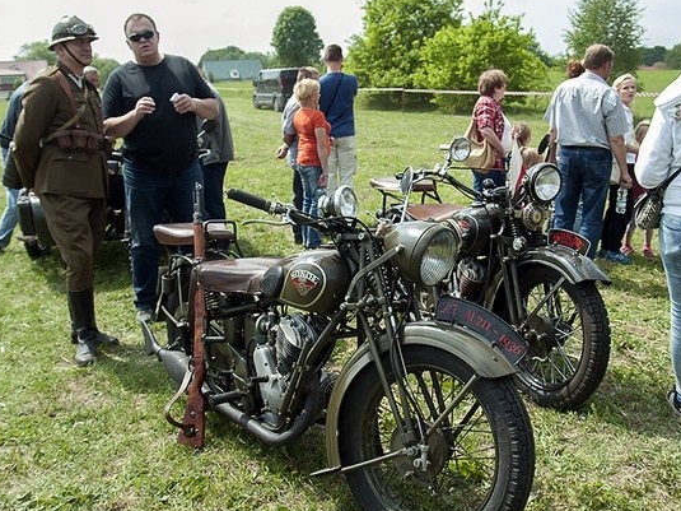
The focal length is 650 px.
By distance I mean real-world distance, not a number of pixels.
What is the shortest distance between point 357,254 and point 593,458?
1647mm

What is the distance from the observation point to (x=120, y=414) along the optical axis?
3.75 m

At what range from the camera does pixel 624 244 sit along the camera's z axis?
673 centimetres

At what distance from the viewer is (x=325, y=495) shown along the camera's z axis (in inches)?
115

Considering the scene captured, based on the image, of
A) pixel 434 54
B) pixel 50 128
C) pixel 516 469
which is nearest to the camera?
pixel 516 469

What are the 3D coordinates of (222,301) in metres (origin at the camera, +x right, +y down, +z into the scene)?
(-0.61, 0.24, 3.37)

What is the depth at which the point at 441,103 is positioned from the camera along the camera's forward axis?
1004 inches

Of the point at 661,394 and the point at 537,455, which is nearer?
the point at 537,455

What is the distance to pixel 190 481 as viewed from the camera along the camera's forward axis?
10.1 feet

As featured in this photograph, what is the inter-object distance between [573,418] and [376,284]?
1720mm

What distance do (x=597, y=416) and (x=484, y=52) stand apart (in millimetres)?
23270

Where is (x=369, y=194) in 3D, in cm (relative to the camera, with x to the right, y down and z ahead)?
(43, -90, 956)

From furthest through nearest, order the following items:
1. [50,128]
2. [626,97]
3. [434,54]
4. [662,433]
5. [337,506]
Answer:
[434,54] > [626,97] > [50,128] > [662,433] > [337,506]

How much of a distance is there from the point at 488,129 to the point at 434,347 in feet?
12.9

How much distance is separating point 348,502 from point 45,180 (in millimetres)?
2916

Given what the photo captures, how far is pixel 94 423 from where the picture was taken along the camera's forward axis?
366 centimetres

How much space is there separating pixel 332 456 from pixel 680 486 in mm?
1627

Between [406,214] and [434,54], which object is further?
[434,54]

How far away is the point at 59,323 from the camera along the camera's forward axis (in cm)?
529

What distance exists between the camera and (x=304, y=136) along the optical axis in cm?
661

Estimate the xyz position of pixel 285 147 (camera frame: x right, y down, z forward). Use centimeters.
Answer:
(-59, -116, 705)

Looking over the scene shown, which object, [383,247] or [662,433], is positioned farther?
[662,433]

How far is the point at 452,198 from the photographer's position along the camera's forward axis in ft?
31.2
